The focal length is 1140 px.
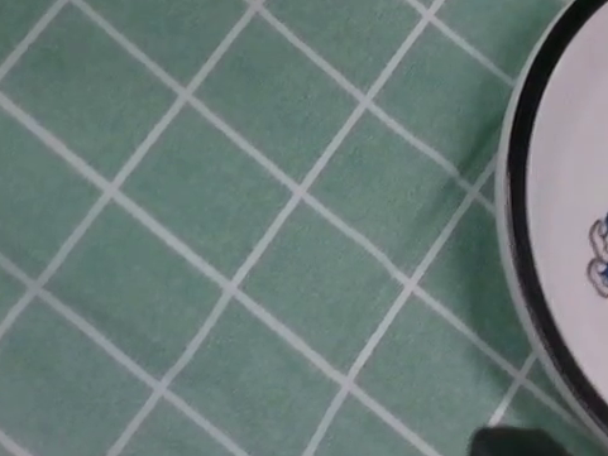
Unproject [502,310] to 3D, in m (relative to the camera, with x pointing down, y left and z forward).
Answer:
(0.027, -0.064, 0.383)

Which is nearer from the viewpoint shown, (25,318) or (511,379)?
(25,318)

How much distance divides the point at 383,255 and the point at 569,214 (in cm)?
6.5

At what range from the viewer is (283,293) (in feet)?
1.162

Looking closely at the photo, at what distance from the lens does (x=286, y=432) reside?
347 millimetres

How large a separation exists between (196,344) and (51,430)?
0.164ft

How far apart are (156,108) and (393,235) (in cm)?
8.7

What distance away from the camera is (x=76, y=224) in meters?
0.332

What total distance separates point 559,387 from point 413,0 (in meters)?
0.133

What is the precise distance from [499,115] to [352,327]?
0.299 feet

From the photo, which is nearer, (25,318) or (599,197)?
(25,318)

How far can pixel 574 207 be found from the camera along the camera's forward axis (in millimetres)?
390

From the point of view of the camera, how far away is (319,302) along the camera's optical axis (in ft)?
1.176

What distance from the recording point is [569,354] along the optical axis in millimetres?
365

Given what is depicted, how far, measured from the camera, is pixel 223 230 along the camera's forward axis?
0.350m

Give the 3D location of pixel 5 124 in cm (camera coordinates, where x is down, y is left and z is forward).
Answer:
(-3.0, 8.7, 32.8)

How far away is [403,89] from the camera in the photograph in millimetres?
381

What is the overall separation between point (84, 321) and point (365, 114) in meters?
0.115

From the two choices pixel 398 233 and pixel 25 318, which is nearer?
pixel 25 318

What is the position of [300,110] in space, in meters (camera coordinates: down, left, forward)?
(-0.037, 0.001, 0.366)

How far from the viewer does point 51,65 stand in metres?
0.336
